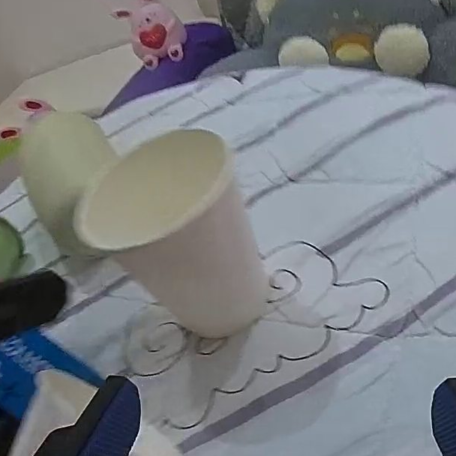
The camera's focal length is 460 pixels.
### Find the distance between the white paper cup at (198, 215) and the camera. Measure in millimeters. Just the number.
160

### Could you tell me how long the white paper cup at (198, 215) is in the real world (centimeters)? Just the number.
8.8

